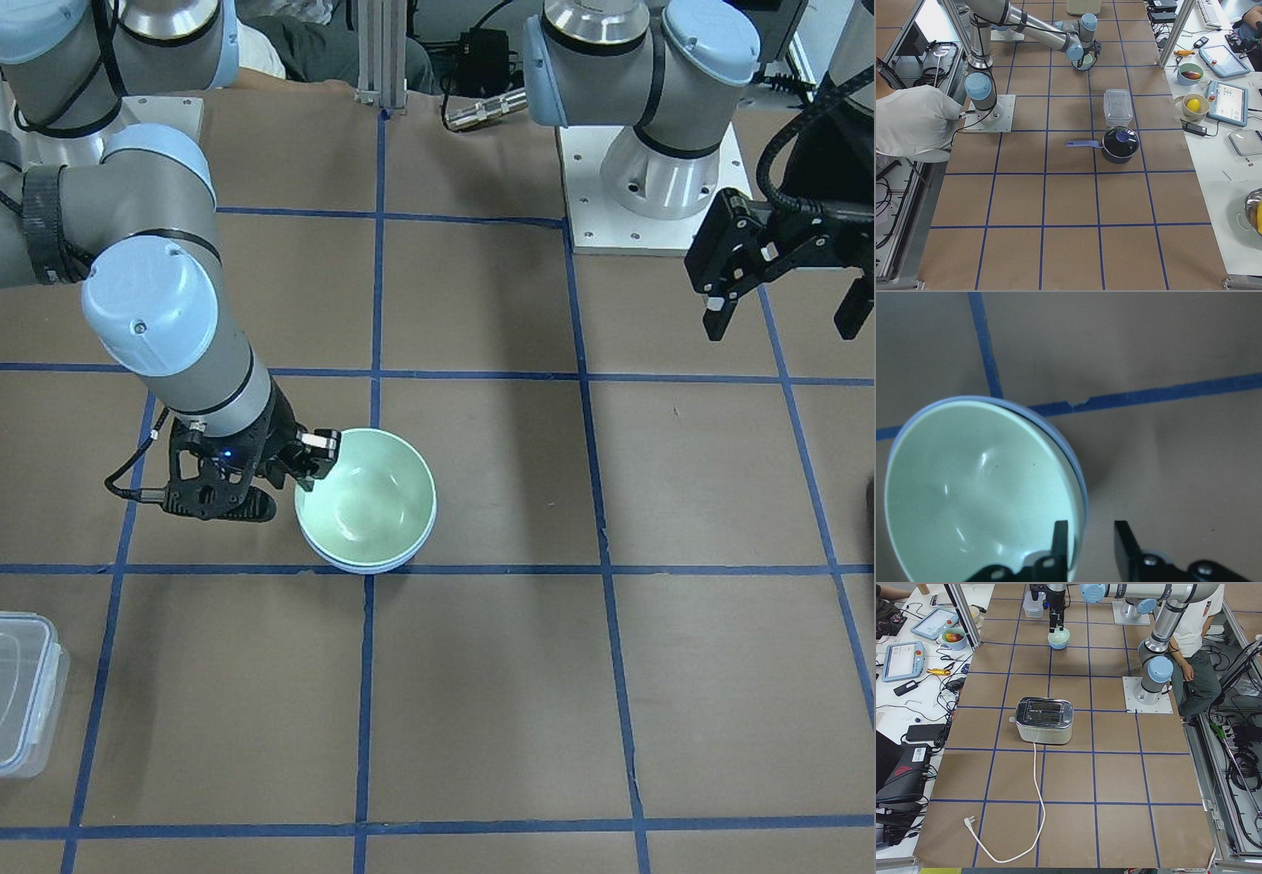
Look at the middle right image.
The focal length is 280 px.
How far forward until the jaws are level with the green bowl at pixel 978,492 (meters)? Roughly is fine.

0.05 m

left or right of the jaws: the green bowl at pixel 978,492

Left

